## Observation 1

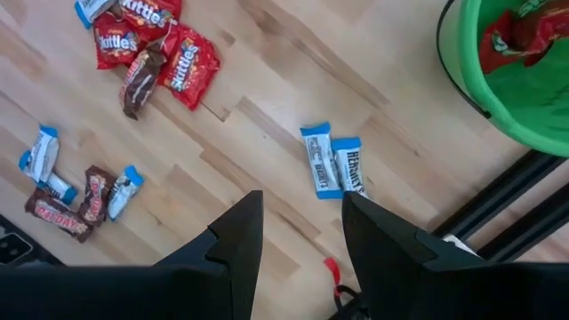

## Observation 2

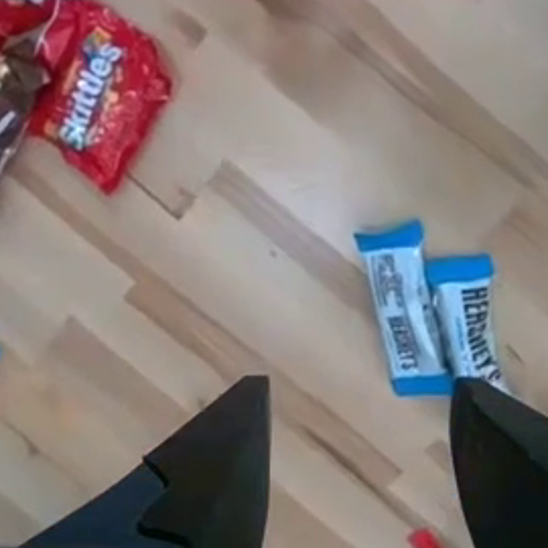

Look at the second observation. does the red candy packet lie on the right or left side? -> left
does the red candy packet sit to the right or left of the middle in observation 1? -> left
